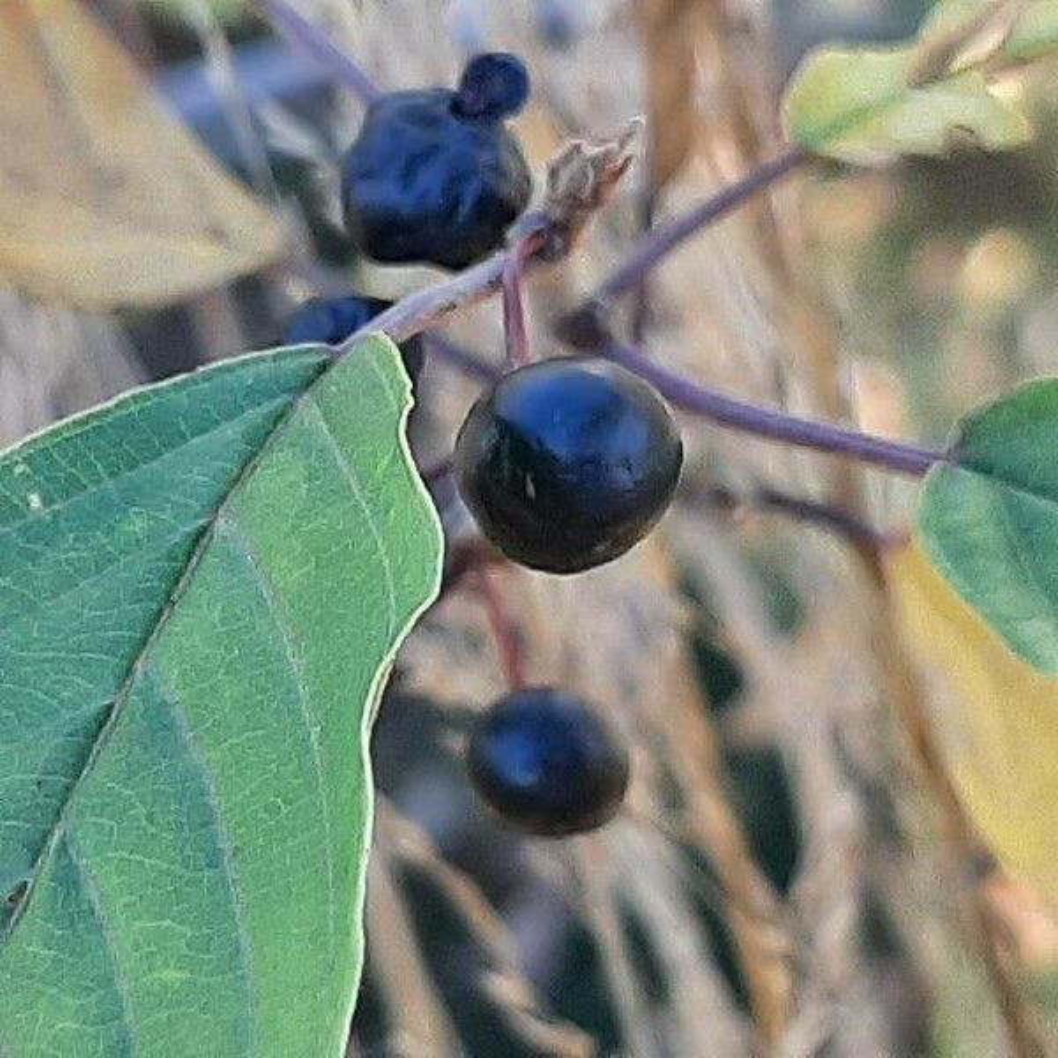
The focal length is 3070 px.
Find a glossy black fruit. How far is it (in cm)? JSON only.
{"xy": [568, 462], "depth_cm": 10.0}
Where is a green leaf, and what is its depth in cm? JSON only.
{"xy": [893, 108], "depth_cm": 12.2}
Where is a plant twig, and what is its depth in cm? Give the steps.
Position in the image: (678, 237)
Endpoints: (561, 325), (799, 149)
Size in pixels = √((799 − 561)² + (325 − 149)²) = 296 px
Actual size ≈ 1.2 cm
Depth = focal length × actual size ÷ size in pixels = 3070 × 1.2 ÷ 296 = 12.4 cm
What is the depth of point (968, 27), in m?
0.125
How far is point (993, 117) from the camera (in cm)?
12.1
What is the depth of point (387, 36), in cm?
16.3
